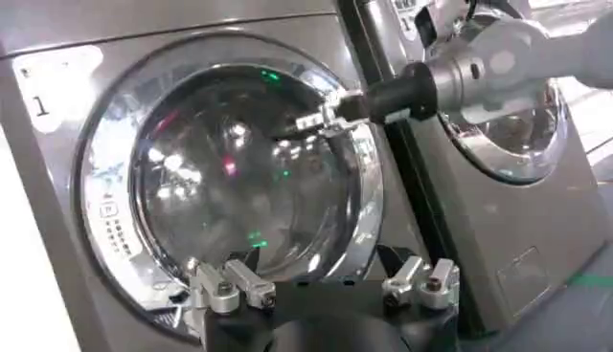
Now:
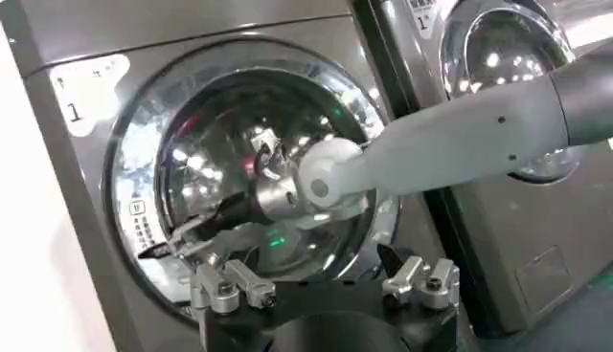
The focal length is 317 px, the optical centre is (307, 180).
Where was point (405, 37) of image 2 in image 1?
[390, 38]
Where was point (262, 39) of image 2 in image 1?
[245, 35]
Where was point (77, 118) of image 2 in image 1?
[43, 112]
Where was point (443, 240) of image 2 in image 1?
[427, 242]
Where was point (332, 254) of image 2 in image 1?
[317, 256]
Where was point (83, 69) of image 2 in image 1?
[51, 60]
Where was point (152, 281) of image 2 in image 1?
[125, 288]
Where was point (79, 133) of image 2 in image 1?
[44, 128]
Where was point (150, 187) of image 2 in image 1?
[124, 188]
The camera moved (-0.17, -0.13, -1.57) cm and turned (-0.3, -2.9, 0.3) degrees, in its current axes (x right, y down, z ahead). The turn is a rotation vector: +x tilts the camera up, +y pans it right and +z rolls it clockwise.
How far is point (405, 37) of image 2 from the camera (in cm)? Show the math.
In image 1: (390, 38)
Lens distortion: small
With the camera's turn undone = (390, 38) rotated by (0.3, 2.9, -0.3) degrees = (407, 33)
Shift in y = 33 - 37 = -4 px, too small to triangulate
Depth by eye ≈ 81.0 cm
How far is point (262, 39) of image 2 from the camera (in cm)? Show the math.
In image 1: (245, 35)
Lens distortion: small
With the camera's turn undone = (245, 35) rotated by (0.3, 2.9, -0.3) degrees = (261, 35)
Shift in y = 35 - 39 = -4 px, too small to triangulate
Depth by eye ≈ 63.3 cm
